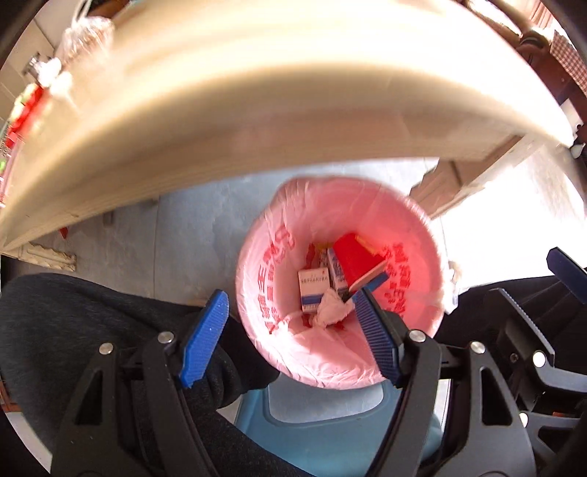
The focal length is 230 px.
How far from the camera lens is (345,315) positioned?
0.389 m

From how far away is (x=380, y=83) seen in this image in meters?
0.082

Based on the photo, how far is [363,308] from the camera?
0.103 m

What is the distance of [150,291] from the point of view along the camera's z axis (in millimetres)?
532

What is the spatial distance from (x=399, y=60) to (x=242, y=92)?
3.03 inches

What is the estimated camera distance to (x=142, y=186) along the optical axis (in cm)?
16.0

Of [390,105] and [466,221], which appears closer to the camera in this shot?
[390,105]

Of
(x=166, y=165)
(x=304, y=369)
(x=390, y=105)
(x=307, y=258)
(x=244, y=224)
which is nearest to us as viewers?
(x=390, y=105)

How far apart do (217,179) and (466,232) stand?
646 millimetres

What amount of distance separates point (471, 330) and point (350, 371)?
0.645ft

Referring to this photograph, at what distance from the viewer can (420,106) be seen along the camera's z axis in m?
0.092

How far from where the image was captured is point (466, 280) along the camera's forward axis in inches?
18.71

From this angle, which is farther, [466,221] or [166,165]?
[466,221]

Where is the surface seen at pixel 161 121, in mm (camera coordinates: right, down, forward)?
(-65, -57, 87)

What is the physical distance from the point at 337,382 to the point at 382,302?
7.72 inches

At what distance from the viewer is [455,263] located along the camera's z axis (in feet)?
1.422

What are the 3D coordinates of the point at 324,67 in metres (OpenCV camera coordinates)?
(0.013, -0.073, 0.077)
